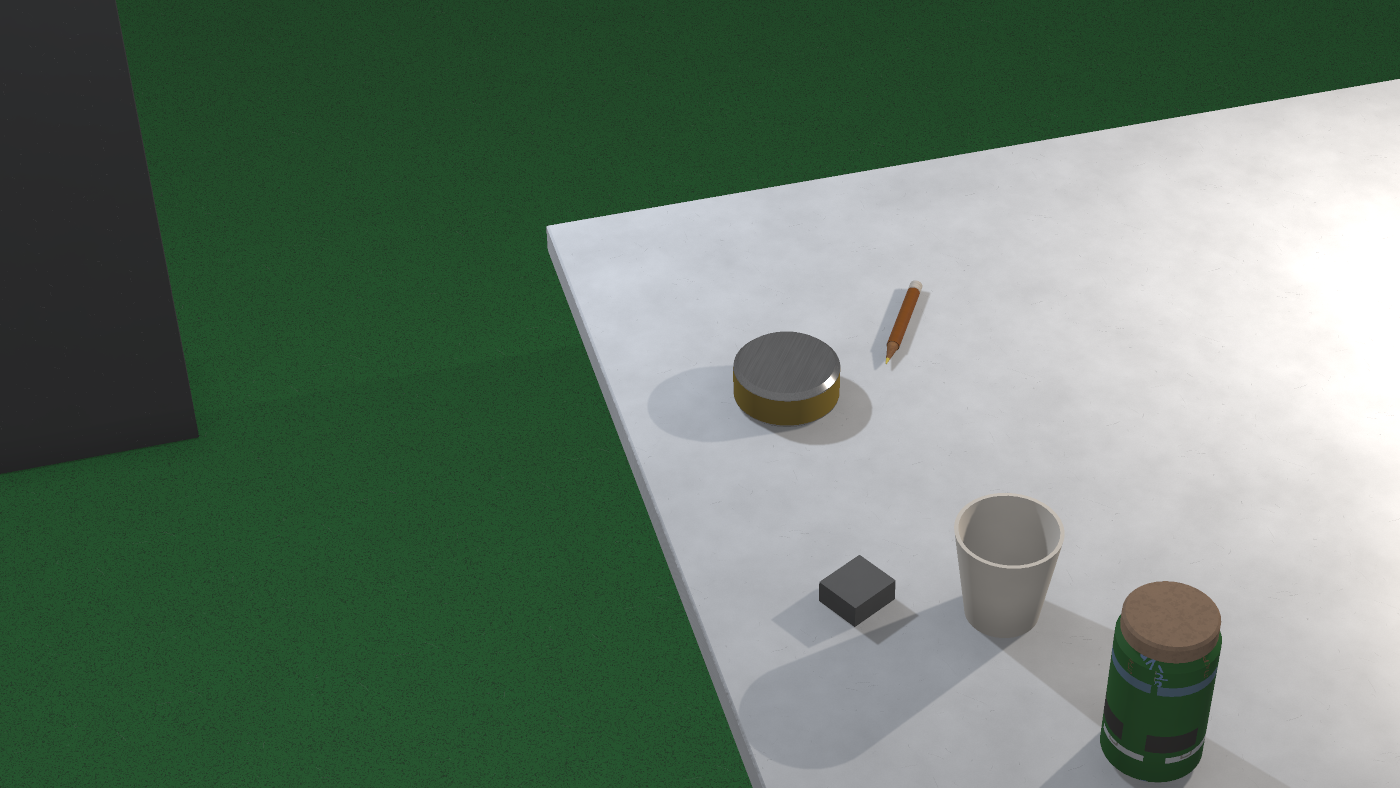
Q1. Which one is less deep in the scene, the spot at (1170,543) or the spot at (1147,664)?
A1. spot at (1147,664)

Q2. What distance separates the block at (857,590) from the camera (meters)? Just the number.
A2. 1.77

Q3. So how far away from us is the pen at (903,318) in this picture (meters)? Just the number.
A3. 2.02

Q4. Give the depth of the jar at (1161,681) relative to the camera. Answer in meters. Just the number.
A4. 1.58

